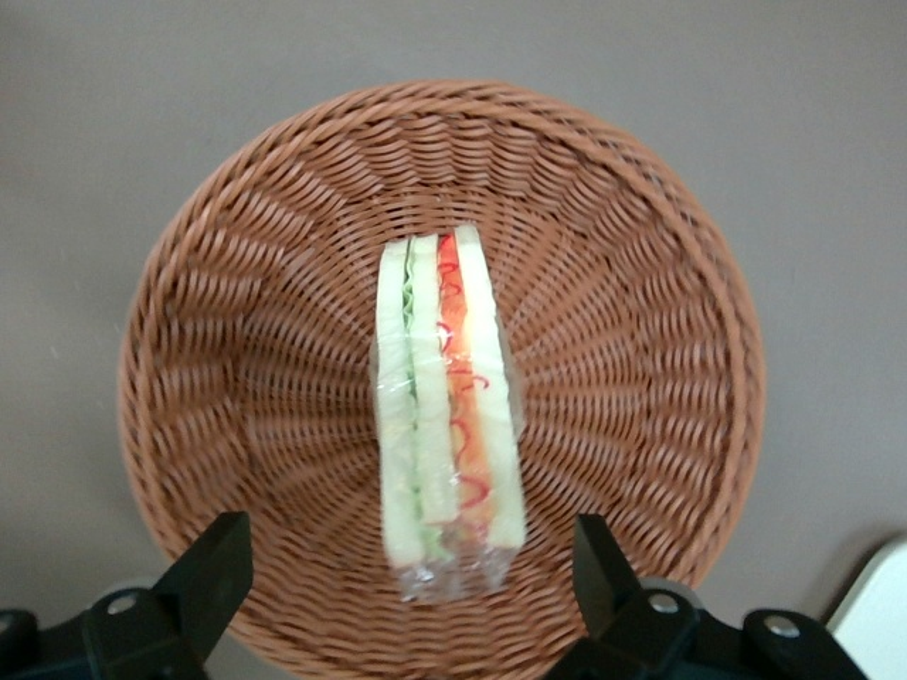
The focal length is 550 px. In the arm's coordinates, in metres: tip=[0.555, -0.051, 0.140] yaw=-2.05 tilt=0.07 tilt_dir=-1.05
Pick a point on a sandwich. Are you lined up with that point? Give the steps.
Sandwich: at (444, 405)
Going straight down, the gripper lands at: (418, 499)
Offset right in the image ≈ 0.010 m
Offset up in the image ≈ 0.027 m
Image right, in the arm's axes = (cos(yaw), sin(yaw)) = (cos(-2.05), sin(-2.05)) = (-0.461, -0.887)
Image up, in the arm's axes = (-sin(yaw), cos(yaw)) = (0.887, -0.461)
Move = offset right × image right + offset up × image up = 0.010 × (-0.461, -0.887) + 0.027 × (0.887, -0.461) = (0.019, -0.021) m
New position = tip + move = (0.555, -0.051) + (0.019, -0.021) = (0.574, -0.072) m
Distance to move = √(0.019² + (-0.021)²) = 0.028 m
Lined up (within 0.02 m)? 0.028 ≥ 0.02, so no
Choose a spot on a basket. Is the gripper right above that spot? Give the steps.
Basket: at (268, 240)
Going straight down, the gripper lands at: (418, 499)
Offset right in the image ≈ -0.073 m
Offset up in the image ≈ 0.094 m
Image right, in the arm's axes = (cos(yaw), sin(yaw)) = (cos(-2.05), sin(-2.05)) = (-0.461, -0.887)
Image up, in the arm's axes = (-sin(yaw), cos(yaw)) = (0.887, -0.461)
Move = offset right × image right + offset up × image up = -0.073 × (-0.461, -0.887) + 0.094 × (0.887, -0.461) = (0.117, 0.021) m
New position = tip + move = (0.555, -0.051) + (0.117, 0.021) = (0.672, -0.030) m
Distance to move = √(0.117² + 0.021²) = 0.119 m
Lined up (within 0.02 m)? 0.119 ≥ 0.02, so no
